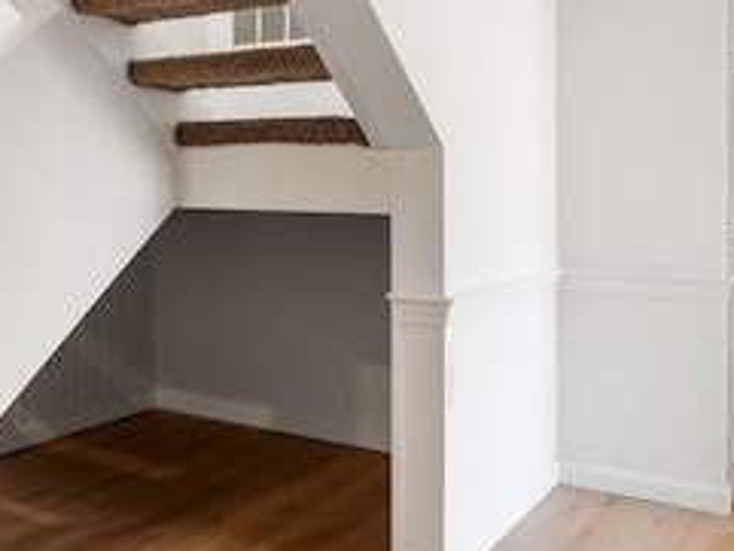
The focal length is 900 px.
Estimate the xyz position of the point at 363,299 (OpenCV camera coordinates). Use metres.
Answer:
(-0.04, 0.10, 4.27)

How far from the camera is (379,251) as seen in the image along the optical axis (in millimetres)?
4221

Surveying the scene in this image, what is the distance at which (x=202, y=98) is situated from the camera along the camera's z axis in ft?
10.4

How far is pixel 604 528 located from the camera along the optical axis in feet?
11.3

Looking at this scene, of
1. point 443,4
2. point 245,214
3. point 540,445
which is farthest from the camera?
point 245,214

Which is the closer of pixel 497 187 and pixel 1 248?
pixel 1 248

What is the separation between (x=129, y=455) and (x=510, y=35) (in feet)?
7.64

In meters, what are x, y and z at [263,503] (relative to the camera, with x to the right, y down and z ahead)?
(-0.41, 0.83, 3.44)

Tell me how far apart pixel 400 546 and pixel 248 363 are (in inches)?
72.8

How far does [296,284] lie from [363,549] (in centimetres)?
159

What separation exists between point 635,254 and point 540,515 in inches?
40.1

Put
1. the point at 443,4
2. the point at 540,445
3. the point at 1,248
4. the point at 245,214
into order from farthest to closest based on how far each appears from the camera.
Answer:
the point at 245,214 → the point at 540,445 → the point at 443,4 → the point at 1,248

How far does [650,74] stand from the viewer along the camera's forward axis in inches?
141

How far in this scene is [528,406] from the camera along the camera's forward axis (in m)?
3.53

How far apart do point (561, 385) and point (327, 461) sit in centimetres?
100

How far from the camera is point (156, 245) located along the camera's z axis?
15.4 ft

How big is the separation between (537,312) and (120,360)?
210cm

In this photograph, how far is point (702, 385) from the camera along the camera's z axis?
144 inches

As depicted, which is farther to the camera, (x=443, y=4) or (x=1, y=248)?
(x=443, y=4)

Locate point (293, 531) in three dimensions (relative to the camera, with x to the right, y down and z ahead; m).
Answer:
(-0.27, 0.85, 3.19)

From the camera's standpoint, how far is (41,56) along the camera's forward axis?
2.29m

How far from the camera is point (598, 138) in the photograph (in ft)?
12.1

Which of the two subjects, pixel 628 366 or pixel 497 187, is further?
pixel 628 366
